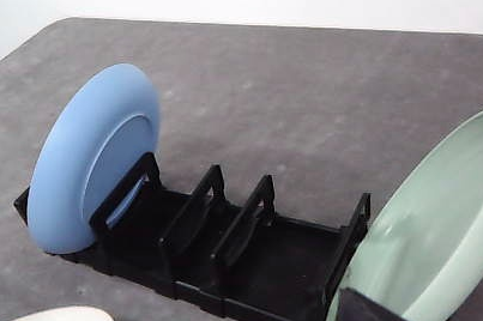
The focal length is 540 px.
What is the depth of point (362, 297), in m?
0.119
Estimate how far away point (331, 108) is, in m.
0.651
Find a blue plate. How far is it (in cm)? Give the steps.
Location: (108, 125)
Edges: (35, 241), (145, 75)
Apparent size = sqrt((145 - 35)**2 + (241 - 75)**2) = 199 px
Real size ~ 18.4 cm
Distance from the camera = focal length * real size / apparent size = 540 * 18.4 / 199 = 49.9 cm
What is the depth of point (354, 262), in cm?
44.5
